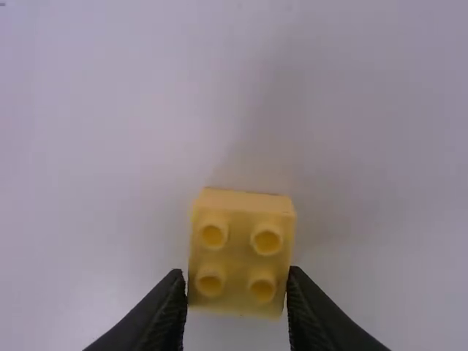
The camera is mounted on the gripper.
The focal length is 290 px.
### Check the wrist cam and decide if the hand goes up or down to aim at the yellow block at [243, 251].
up

